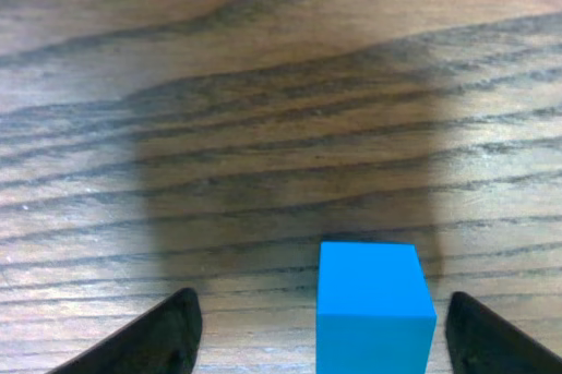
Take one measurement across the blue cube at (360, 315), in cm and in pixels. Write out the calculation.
Actual span ≈ 2.4 cm
Edge pixels: (316, 314), (435, 318)
Apparent span = √((435 - 316)² + (318 - 314)²) = 119 px
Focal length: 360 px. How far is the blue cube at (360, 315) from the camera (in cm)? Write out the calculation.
Distance = focal length · actual span / apparent span = 360 · 2.4 / 119 = 7.3 cm
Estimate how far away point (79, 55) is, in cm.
7.6
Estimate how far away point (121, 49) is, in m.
0.076
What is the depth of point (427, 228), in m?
0.093
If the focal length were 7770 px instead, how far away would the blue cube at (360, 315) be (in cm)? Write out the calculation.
Distance = focal length · actual span / apparent span = 7770 · 2.4 / 119 = 156.7 cm
